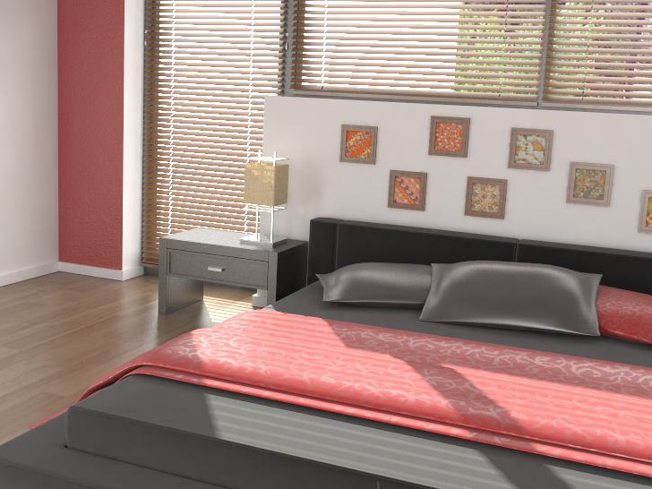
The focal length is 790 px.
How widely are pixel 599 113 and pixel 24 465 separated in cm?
292

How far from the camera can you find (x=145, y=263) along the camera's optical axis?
16.9 ft

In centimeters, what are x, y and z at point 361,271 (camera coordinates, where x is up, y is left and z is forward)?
(-12, -16, 356)

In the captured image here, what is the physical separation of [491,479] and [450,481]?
0.10 metres

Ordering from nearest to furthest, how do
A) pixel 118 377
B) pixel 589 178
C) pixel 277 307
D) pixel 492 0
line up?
1. pixel 118 377
2. pixel 277 307
3. pixel 589 178
4. pixel 492 0

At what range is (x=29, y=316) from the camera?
4.15 meters

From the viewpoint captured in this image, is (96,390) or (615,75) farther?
(615,75)

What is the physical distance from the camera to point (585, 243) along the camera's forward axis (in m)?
3.87

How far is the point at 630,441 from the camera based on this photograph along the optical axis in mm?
2082

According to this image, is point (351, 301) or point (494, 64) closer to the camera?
point (351, 301)

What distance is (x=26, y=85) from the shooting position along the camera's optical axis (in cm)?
475

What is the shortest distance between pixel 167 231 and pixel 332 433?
3.15m

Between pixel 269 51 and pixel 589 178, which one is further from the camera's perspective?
pixel 269 51

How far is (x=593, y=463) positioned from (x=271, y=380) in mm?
938

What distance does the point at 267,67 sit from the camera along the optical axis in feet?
15.2

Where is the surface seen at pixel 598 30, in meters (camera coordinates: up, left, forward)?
(1.07, -1.36, 3.96)

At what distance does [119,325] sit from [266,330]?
4.59ft

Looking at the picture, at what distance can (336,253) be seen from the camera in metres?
4.17

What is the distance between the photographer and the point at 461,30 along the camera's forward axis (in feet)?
14.0

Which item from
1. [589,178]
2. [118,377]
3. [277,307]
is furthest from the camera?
[589,178]

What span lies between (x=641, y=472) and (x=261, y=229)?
2.86 metres

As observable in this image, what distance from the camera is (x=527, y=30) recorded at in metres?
4.15

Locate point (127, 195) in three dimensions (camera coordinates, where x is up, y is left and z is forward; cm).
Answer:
(31, 125, 499)
